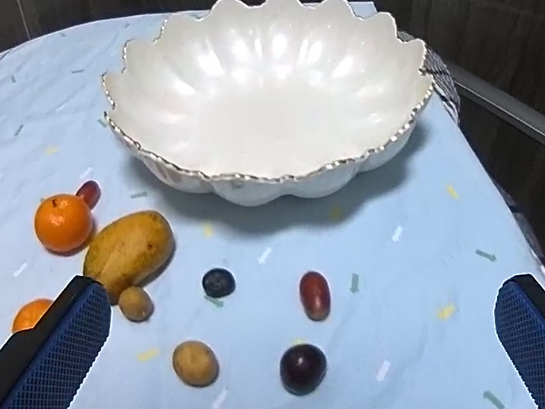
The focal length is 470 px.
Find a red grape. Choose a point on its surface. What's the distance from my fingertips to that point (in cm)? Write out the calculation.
Where the fingertips would meet: pixel (305, 270), depth: about 12.9 cm
Red grape: pixel (315, 293), depth: about 28.3 cm
Ahead = object depth - fingertip depth = 28.3 - 12.9 = 15.4 cm
Right of the fingertips: about 0.7 cm
Down from the fingertips: about 5.9 cm
Distance = sqrt(ahead^2 + right^2 + down^2) = sqrt(15.4^2 + 0.7^2 + 5.9^2) = 16.5 cm
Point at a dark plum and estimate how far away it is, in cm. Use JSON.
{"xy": [303, 368], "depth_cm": 23.7}
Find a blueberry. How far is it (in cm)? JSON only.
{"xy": [217, 282], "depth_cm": 29.4}
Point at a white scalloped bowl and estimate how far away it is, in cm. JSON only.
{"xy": [269, 106], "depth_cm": 44.5}
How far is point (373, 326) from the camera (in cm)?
27.5
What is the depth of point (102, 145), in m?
0.41
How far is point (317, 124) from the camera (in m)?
0.42
